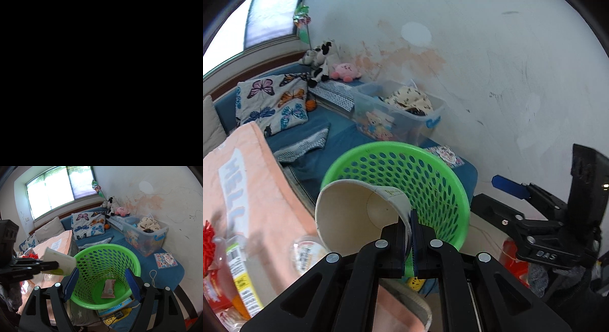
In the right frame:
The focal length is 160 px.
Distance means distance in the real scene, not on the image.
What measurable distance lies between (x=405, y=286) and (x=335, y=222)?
0.437ft

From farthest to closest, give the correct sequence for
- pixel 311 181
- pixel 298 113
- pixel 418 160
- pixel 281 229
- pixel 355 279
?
pixel 298 113 > pixel 311 181 > pixel 418 160 > pixel 281 229 > pixel 355 279

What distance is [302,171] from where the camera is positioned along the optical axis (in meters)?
0.597

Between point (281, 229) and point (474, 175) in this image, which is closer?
point (281, 229)

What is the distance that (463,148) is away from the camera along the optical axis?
2.845ft

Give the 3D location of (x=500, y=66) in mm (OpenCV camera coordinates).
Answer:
(443, -501, 500)

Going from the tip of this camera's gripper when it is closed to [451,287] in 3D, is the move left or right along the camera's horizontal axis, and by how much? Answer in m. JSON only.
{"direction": "right", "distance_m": 0.019}

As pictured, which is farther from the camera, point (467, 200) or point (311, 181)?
point (311, 181)

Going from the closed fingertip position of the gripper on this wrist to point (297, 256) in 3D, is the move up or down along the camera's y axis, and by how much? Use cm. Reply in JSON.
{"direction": "down", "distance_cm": 6.3}

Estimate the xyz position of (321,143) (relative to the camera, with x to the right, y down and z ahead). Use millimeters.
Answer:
(-423, -149, 699)

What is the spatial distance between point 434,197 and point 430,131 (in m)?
0.582

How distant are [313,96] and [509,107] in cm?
130.6

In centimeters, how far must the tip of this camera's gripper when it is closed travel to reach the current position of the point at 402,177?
27.7

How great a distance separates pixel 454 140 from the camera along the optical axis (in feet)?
2.872

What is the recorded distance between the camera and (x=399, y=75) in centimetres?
81.0

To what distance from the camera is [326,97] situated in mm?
890

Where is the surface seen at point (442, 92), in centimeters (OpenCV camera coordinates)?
(20.1, -43.4, 75.0)

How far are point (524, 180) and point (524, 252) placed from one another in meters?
0.899

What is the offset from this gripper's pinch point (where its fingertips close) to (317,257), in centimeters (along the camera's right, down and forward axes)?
(-10.0, 6.0, 0.8)

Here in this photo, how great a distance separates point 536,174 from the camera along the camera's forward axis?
2.194ft

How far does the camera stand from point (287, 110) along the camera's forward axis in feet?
2.457

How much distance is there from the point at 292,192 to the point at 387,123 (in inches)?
22.10

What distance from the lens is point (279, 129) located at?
710 mm

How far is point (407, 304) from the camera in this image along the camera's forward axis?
15.3 centimetres

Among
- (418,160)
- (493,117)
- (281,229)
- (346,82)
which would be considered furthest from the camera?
(346,82)

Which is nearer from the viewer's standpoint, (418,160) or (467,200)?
(467,200)

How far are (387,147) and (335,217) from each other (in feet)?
0.771
